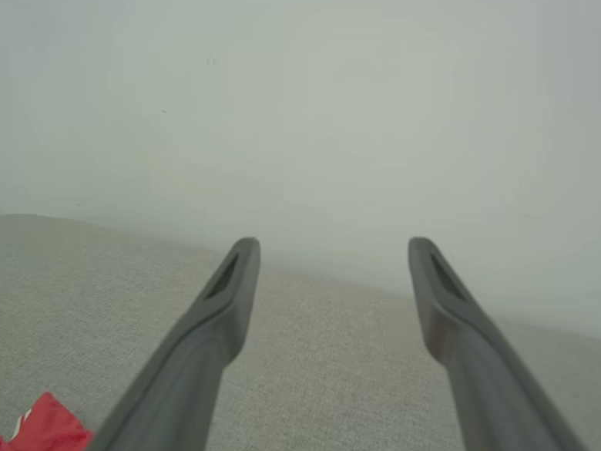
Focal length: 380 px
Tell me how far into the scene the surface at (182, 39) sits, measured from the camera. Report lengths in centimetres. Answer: 65.0
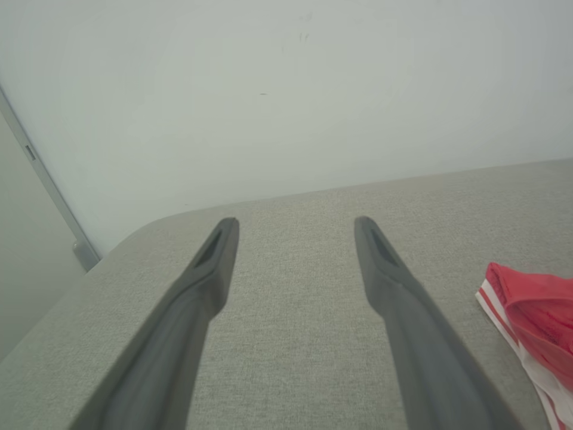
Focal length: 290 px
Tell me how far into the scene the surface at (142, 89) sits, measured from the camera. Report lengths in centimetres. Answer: 66.5
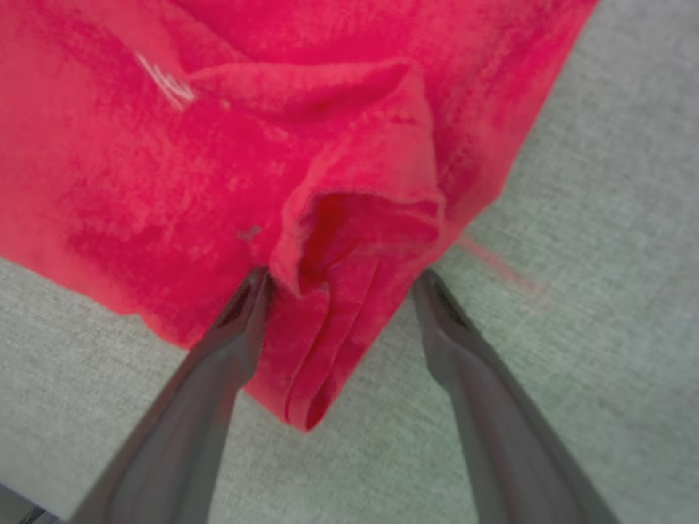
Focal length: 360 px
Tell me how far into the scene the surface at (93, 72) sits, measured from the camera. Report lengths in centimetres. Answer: 8.5
